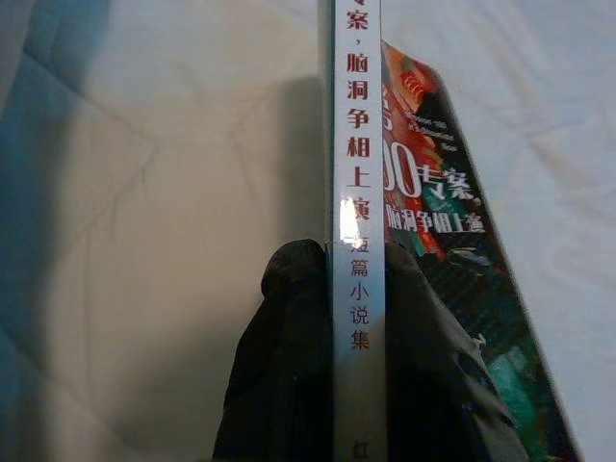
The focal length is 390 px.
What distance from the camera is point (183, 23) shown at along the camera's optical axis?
194 millimetres

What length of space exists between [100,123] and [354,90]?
0.129 metres

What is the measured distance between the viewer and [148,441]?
0.124 m

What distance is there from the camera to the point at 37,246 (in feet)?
0.455

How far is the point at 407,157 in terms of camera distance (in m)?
0.161

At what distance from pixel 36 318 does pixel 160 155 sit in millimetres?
75

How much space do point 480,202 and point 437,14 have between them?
13.0cm

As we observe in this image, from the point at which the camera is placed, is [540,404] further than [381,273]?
Yes

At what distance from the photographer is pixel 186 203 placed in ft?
0.515

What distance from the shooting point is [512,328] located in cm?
14.4

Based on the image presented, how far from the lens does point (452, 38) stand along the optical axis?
0.728 ft

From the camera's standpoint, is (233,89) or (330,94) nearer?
(330,94)

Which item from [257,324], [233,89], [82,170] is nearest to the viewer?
[257,324]

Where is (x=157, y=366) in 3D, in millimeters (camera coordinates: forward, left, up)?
(132, 53, -46)

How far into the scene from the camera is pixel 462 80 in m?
0.210

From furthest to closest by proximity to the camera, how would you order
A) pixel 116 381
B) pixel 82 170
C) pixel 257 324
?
1. pixel 82 170
2. pixel 116 381
3. pixel 257 324

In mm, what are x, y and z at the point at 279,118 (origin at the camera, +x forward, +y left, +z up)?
(180, 16, 51)

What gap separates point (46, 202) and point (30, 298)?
0.037 meters

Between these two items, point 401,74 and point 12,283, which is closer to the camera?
point 12,283

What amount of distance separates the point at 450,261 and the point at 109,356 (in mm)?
126

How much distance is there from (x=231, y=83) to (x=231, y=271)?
0.093 meters

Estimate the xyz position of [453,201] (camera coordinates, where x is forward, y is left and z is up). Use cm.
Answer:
(16.0, -5.7, 1.2)

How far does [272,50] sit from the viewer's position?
19.7cm
